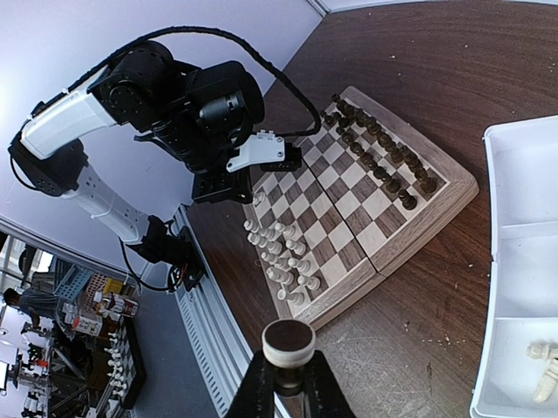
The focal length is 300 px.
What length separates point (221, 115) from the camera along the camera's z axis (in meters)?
0.279

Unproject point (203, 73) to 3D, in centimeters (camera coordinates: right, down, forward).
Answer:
(-8.1, -13.5, 27.3)

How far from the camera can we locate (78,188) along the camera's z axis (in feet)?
1.290

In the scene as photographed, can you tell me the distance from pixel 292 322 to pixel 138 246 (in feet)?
1.811

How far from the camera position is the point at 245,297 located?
47.0 centimetres

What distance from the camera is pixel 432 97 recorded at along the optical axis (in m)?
0.362

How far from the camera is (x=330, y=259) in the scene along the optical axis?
35.0 cm

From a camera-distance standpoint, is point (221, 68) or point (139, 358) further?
point (139, 358)

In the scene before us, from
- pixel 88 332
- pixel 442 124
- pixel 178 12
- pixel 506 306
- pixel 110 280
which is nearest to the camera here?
pixel 506 306

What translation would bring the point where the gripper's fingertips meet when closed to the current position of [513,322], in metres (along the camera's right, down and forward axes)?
(0.202, 0.048, 0.100)

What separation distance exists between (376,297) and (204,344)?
33.8 cm

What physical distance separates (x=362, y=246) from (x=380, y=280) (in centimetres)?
4.5

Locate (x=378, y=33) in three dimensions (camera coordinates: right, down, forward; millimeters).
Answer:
(195, -353, 511)

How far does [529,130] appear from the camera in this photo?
0.217 metres

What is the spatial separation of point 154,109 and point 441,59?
408 mm

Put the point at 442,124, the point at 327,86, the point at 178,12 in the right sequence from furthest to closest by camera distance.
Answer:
1. the point at 178,12
2. the point at 327,86
3. the point at 442,124

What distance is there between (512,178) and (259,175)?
0.454 m

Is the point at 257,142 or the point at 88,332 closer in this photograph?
the point at 257,142

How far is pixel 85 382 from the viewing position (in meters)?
2.398

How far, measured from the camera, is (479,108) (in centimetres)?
30.1

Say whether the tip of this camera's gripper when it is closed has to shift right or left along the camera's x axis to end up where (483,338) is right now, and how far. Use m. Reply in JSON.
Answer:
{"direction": "right", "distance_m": 0.182}

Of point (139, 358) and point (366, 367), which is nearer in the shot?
point (366, 367)

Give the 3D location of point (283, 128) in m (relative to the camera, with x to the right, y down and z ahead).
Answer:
(0.001, -0.163, 0.602)

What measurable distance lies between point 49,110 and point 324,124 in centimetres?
40.6

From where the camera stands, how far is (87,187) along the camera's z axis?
41.4cm

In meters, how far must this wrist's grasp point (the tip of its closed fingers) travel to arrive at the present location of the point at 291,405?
0.032

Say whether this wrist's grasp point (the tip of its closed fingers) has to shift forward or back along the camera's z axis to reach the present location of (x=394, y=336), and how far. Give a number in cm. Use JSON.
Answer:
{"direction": "forward", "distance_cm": 18.3}
